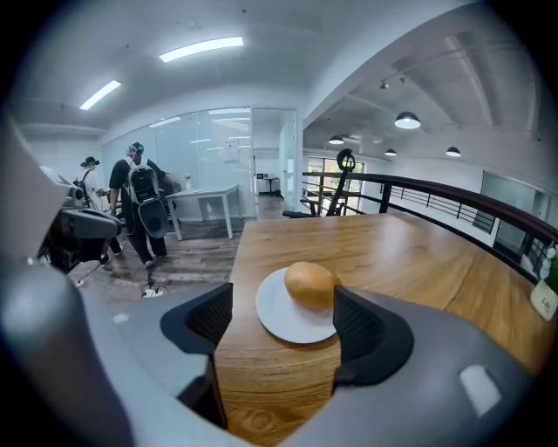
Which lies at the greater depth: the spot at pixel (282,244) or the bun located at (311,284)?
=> It's the spot at pixel (282,244).
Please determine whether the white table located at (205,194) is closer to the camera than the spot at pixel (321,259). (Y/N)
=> N.
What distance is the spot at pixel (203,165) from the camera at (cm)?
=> Depth: 241.9 centimeters.
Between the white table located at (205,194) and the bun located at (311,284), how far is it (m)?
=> Estimated: 1.903 meters.
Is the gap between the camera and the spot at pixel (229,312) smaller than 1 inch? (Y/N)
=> N.
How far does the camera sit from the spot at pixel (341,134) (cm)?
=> It's 447.6 centimeters away.
